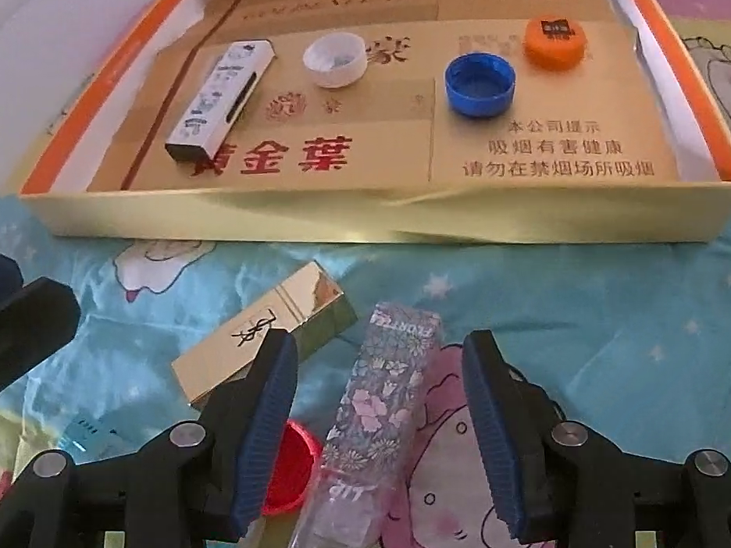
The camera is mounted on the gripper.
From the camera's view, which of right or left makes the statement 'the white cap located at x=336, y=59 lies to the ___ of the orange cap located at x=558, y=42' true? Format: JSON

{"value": "left"}

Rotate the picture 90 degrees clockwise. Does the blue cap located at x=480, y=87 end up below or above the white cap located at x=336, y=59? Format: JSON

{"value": "below"}

